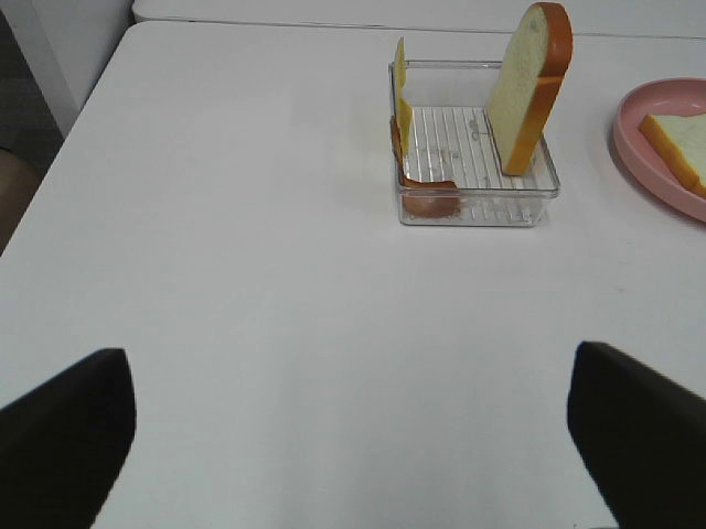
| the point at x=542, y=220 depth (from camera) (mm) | 490 |
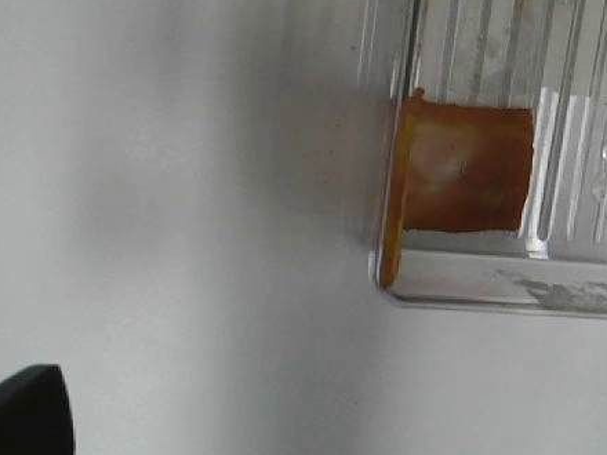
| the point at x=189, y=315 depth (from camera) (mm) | 229 |
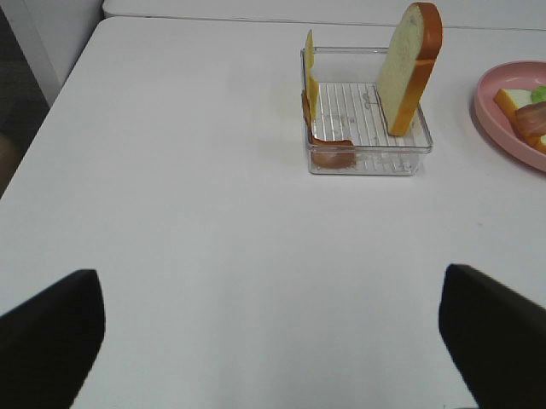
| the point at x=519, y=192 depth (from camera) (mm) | 473 |
